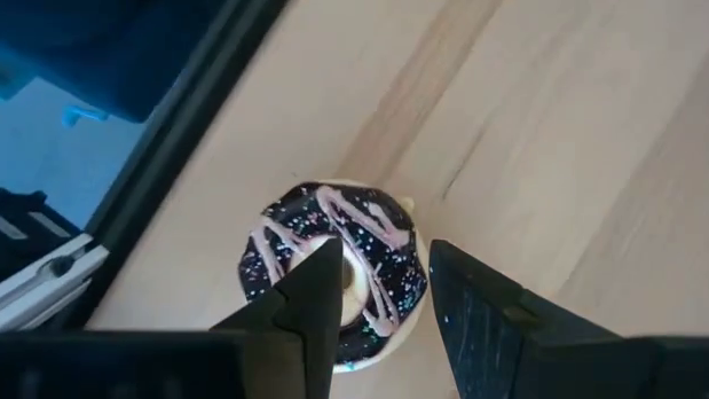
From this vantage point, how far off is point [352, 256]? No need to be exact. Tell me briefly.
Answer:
The distance from the camera to point [352, 256] is 15 centimetres.
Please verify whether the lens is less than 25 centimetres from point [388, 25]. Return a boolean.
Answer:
true
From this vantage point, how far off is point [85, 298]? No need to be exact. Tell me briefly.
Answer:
Seen from the camera, point [85, 298] lies at a depth of 20 centimetres.
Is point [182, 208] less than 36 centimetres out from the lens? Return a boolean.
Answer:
true
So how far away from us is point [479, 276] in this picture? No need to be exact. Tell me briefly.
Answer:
Relative to the camera, point [479, 276] sits at a depth of 8 centimetres.
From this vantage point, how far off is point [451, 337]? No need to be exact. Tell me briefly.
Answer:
In this image, the depth of point [451, 337] is roughly 9 centimetres.
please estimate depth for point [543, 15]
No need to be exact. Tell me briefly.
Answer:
The estimated depth of point [543, 15] from the camera is 18 centimetres.
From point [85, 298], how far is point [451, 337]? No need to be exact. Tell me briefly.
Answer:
Straight-line distance, point [85, 298] to point [451, 337]: 20 centimetres.
